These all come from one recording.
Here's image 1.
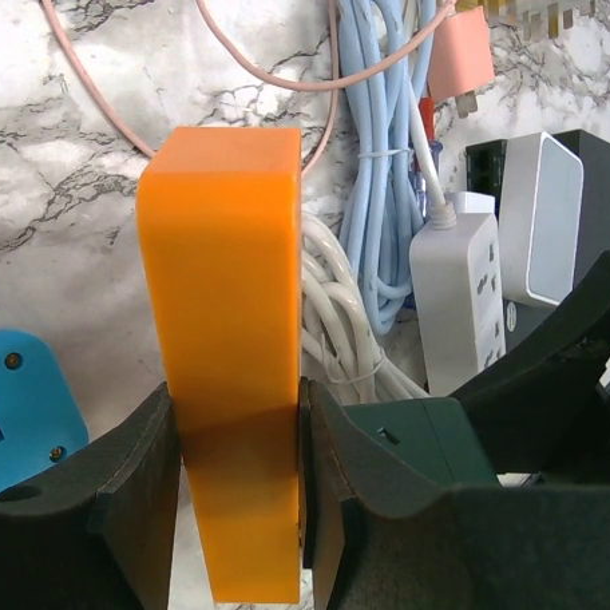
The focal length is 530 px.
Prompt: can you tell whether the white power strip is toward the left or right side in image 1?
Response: right

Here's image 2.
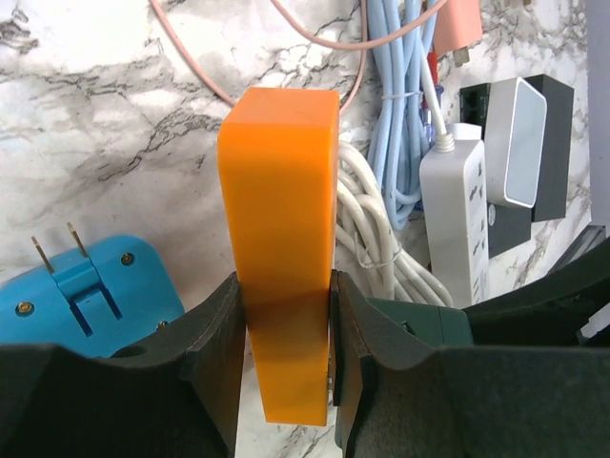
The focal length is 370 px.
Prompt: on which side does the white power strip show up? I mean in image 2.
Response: right

